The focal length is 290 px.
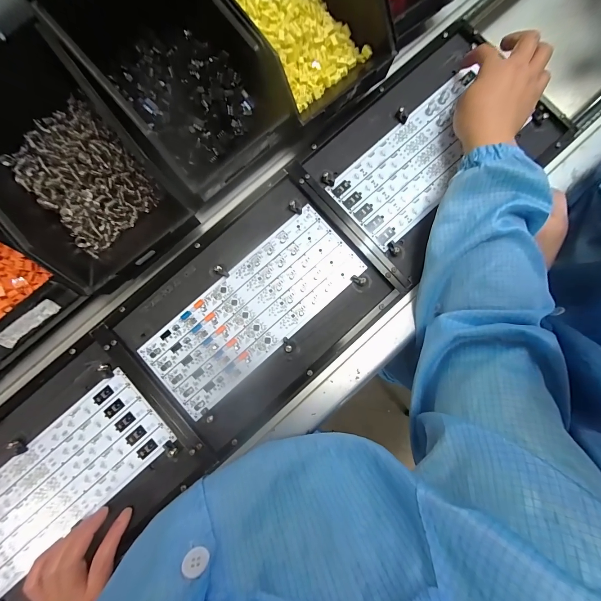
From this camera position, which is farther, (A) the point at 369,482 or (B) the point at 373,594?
(A) the point at 369,482

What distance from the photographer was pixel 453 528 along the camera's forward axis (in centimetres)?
18.3

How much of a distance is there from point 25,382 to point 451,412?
50.4 cm

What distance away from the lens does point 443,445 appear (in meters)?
0.25

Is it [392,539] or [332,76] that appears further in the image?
[332,76]

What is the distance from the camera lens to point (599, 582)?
157 mm

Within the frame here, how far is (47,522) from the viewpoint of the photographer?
0.35 meters

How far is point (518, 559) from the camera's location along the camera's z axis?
157 mm

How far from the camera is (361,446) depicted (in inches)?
11.45

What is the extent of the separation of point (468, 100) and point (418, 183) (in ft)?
0.33

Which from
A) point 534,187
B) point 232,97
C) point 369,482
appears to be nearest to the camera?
point 369,482

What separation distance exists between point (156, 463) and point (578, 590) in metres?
0.39

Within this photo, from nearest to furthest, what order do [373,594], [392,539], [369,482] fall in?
[373,594] → [392,539] → [369,482]

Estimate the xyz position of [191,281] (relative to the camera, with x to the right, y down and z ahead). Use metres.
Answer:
(-0.145, -0.025, 0.385)

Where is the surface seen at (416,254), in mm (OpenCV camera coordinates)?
(155, -61, 387)

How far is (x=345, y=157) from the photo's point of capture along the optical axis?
15.70 inches

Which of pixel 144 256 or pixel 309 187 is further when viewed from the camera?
pixel 309 187

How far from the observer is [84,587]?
1.006 ft

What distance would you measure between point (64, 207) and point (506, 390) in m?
0.53

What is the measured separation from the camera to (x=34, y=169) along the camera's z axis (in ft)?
1.15

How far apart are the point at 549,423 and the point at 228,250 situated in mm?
375

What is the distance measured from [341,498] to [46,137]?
509 millimetres

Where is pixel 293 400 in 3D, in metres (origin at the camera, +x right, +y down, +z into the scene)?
(-0.008, 0.126, 0.366)
